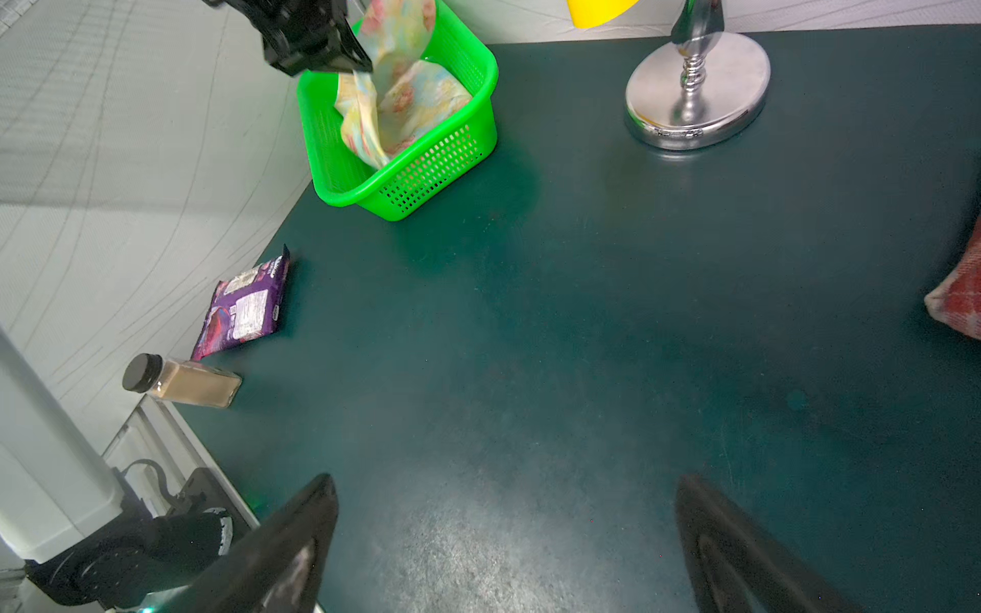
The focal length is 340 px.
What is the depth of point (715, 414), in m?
0.28
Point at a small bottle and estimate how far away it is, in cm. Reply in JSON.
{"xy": [185, 378], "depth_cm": 43.3}
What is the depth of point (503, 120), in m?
0.52
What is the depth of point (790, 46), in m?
0.39
